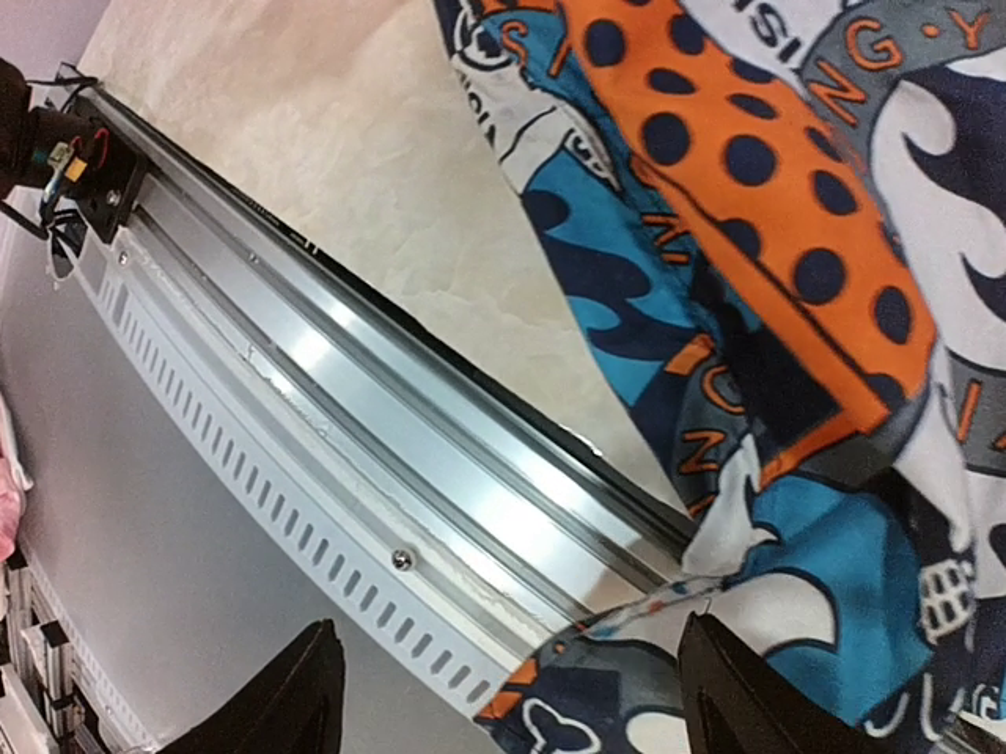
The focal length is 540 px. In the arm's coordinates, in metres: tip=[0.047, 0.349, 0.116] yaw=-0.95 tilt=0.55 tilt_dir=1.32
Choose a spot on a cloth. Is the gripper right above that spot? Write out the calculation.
Cloth: at (760, 187)
Going straight down, the gripper lands at: (615, 511)
Error right in the image ≈ 0.047 m
Error up in the image ≈ 0.092 m
Image right, in the arm's axes = (cos(yaw), sin(yaw)) = (cos(-0.95), sin(-0.95)) = (0.582, -0.813)
Image up, in the arm's axes = (-sin(yaw), cos(yaw)) = (0.813, 0.582)
Move = error right × image right + error up × image up = 0.047 × (0.582, -0.813) + 0.092 × (0.813, 0.582) = (0.102, 0.015) m
Target = tip + move = (0.047, 0.349) + (0.102, 0.015) = (0.149, 0.364) m
Length of the move = √(0.102² + 0.015²) = 0.103 m
Lined up (within 0.02 m)? 0.103 ≥ 0.02, so no
